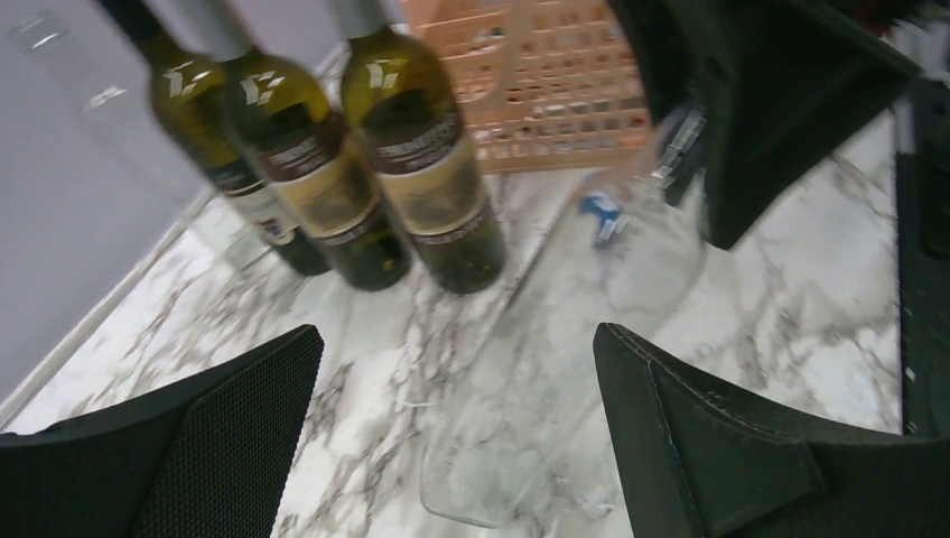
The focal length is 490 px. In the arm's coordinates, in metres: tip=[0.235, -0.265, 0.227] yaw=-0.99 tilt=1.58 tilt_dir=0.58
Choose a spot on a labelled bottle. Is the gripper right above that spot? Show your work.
Labelled bottle: at (288, 133)
Going straight down, the gripper lands at: (556, 512)
Gap right in the image ≈ -0.127 m
Gap up in the image ≈ 0.196 m
Image right, in the arm's axes = (cos(yaw), sin(yaw)) = (cos(-0.99), sin(-0.99)) = (0.549, -0.836)
Image up, in the arm's axes = (-sin(yaw), cos(yaw)) = (0.836, 0.549)
Move = gap right × image right + gap up × image up = -0.127 × (0.549, -0.836) + 0.196 × (0.836, 0.549) = (0.094, 0.214) m
New position = tip + move = (0.235, -0.265) + (0.094, 0.214) = (0.329, -0.051) m
Length of the move = √(0.094² + 0.214²) = 0.234 m
Lined up (within 0.02 m)? 0.234 ≥ 0.02, so no
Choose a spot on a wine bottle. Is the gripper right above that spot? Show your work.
Wine bottle: at (397, 98)
Going straight down, the gripper lands at: (556, 512)
Gap right in the image ≈ -0.042 m
Gap up in the image ≈ 0.176 m
Image right, in the arm's axes = (cos(yaw), sin(yaw)) = (cos(-0.99), sin(-0.99)) = (0.549, -0.836)
Image up, in the arm's axes = (-sin(yaw), cos(yaw)) = (0.836, 0.549)
Move = gap right × image right + gap up × image up = -0.042 × (0.549, -0.836) + 0.176 × (0.836, 0.549) = (0.124, 0.132) m
New position = tip + move = (0.235, -0.265) + (0.124, 0.132) = (0.359, -0.133) m
Length of the move = √(0.124² + 0.132²) = 0.181 m
Lined up (within 0.02 m)? 0.181 ≥ 0.02, so no
